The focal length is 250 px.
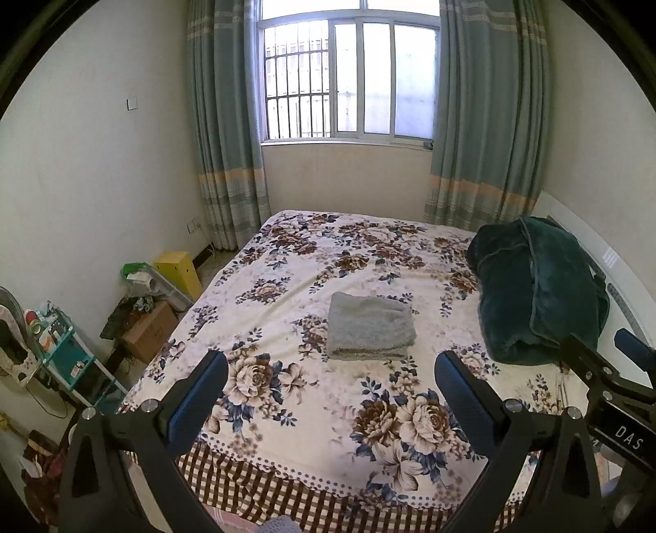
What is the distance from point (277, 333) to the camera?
0.889 m

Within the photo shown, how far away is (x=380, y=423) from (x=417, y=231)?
1180 mm

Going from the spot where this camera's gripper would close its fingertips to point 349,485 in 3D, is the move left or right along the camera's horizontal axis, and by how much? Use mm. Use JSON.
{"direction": "right", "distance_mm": 53}

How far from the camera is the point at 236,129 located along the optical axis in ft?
5.107

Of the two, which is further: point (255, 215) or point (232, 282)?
point (255, 215)

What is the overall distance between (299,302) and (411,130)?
4.874ft

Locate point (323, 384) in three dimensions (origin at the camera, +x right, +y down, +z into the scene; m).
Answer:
(-0.016, 0.334, 0.734)

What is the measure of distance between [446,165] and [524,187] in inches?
24.87

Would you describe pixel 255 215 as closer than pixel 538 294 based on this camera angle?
No

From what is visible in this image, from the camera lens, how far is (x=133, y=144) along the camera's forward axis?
112.3 centimetres

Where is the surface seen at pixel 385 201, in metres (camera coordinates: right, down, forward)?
(0.419, -0.563, 1.789)

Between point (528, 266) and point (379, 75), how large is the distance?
62.16 inches

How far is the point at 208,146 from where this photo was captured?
5.471 ft

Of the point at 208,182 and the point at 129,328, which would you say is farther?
the point at 208,182

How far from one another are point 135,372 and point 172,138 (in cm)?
172.8

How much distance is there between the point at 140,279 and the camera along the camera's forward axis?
123.3 cm

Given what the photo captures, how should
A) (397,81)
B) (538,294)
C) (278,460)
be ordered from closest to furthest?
(278,460)
(538,294)
(397,81)

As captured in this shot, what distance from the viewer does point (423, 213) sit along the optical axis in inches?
69.26

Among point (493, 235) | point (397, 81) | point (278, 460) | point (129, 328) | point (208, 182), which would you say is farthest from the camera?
point (208, 182)

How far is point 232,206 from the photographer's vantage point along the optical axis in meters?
1.949

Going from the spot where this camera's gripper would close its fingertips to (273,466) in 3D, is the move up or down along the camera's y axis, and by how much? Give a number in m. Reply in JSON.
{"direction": "down", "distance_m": 0.463}

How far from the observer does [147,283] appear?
4.094ft

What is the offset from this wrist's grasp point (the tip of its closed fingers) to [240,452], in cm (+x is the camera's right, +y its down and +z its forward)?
(-24.1, 44.5, 40.6)

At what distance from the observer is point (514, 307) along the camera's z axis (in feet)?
2.322

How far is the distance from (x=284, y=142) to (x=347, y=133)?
48.4 centimetres

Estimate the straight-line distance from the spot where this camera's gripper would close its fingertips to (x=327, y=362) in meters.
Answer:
0.712

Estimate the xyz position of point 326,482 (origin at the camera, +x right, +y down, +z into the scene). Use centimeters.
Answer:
(-0.6, 52.0, 48.3)
